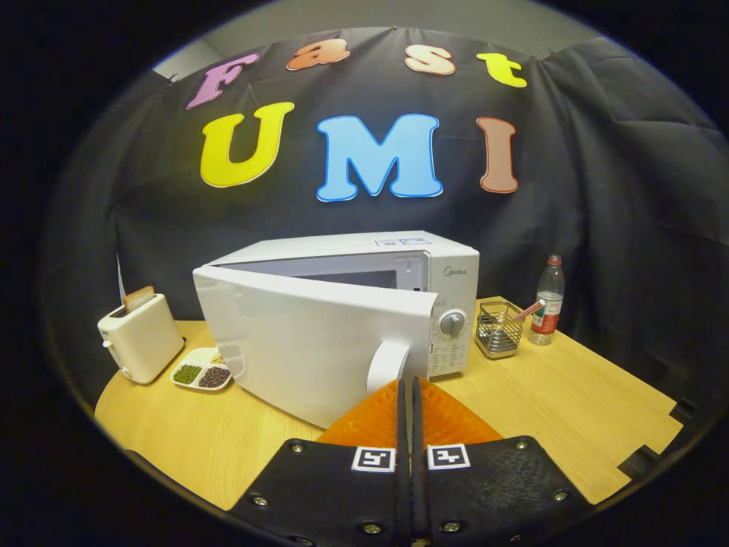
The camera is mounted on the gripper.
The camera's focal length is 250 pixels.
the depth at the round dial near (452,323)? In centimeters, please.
33.0 cm

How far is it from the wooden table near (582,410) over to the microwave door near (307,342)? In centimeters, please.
41.3 cm

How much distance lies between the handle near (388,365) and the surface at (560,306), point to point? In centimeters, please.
45.6 cm

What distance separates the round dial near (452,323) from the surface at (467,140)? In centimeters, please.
62.0 cm

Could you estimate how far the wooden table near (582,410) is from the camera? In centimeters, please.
20.7 cm

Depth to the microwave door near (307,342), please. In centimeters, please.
19.1 cm

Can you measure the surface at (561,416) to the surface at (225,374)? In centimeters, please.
58.8 cm

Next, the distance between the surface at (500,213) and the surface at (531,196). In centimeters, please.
13.8 cm

